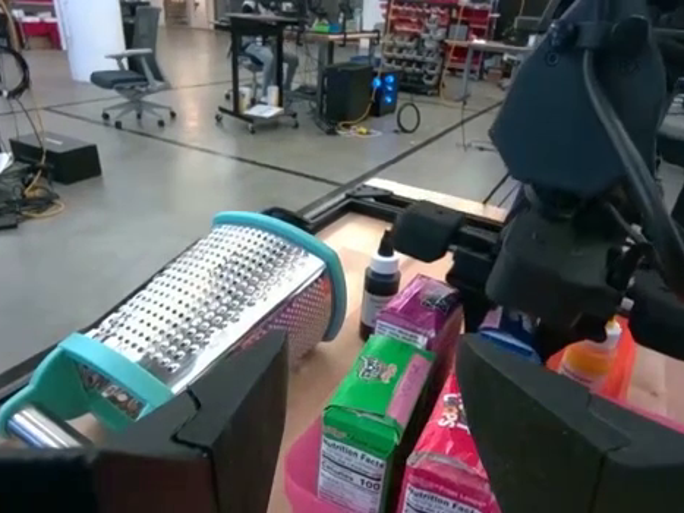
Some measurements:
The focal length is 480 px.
[request] find the forward offset of the printed label near (350, 478) from the fingertips along the approach axis
Round it.
[reply] about 4 inches
[request] Quick one: is the small bottle near (383, 277) leftward of the tool tip? Answer yes or no.
[reply] no
[request] Along the line the hand is pointing, how far ahead of the fingertips does the small bottle near (383, 277) lie? Round it.
[reply] about 13 inches
[request] Tell me the horizontal and vertical moves to align the end effector with the printed label near (350, 478). Round it.
[reply] left by 0 inches, down by 5 inches
